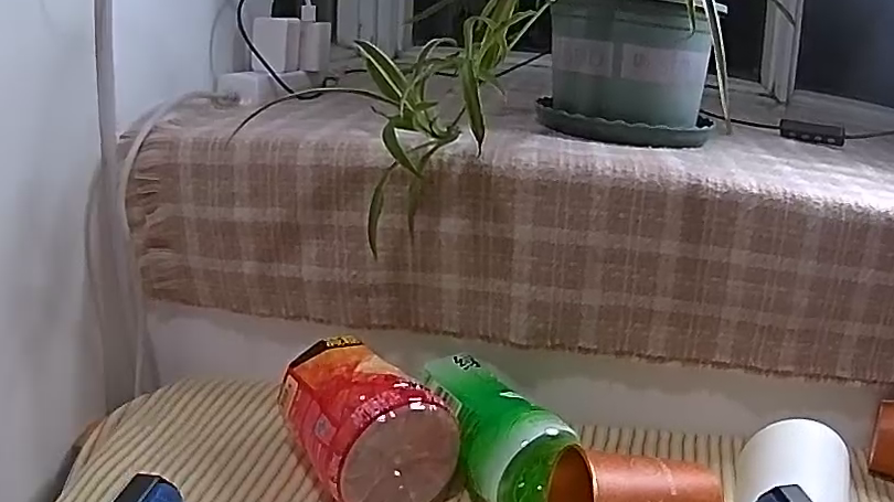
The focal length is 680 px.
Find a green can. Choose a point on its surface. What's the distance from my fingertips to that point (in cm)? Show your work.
Where the fingertips would meet: at (457, 472), depth ≈ 13.1 cm
Green can: at (499, 441), depth ≈ 37.8 cm
Ahead = object depth - fingertip depth = 37.8 - 13.1 = 24.7 cm
Right of the fingertips ≈ 2.3 cm
Down from the fingertips ≈ 4.8 cm
Distance = sqrt(ahead^2 + right^2 + down^2) = sqrt(24.7^2 + 2.3^2 + 4.8^2) = 25.3 cm
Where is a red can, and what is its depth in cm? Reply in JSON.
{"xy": [372, 444], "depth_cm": 36.0}
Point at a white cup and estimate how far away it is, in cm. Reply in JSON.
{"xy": [796, 454], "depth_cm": 34.4}
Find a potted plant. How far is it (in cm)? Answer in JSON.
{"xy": [629, 44], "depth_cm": 47.1}
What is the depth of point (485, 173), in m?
0.429
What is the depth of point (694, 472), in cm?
35.3
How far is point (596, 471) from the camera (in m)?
0.330
